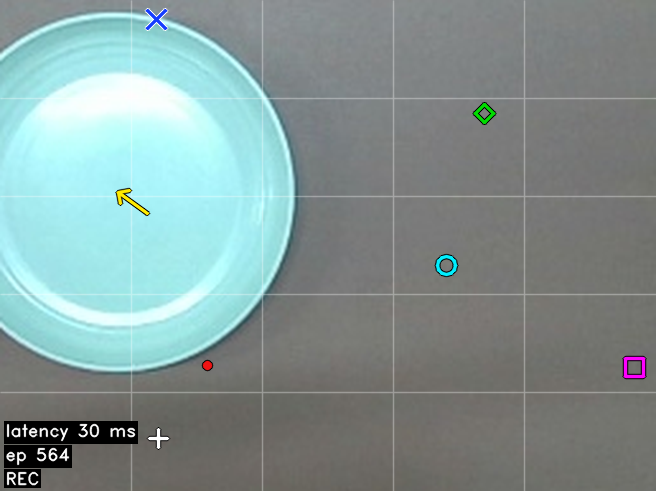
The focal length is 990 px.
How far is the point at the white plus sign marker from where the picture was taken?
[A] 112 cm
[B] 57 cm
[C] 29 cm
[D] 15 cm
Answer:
B
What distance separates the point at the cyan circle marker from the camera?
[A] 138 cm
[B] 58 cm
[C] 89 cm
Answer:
B
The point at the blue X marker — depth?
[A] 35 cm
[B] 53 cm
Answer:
B
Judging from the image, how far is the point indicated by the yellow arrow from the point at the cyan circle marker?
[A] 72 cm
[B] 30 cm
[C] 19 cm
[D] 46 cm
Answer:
C
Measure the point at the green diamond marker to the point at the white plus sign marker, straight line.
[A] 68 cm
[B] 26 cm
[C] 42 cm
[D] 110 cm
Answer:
B
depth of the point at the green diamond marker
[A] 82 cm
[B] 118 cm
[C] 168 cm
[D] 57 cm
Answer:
D
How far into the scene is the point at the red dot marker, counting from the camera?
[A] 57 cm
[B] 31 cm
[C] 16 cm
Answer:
A
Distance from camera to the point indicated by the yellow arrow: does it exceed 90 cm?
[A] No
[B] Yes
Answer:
A
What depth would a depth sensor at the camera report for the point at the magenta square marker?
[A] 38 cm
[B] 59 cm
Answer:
B
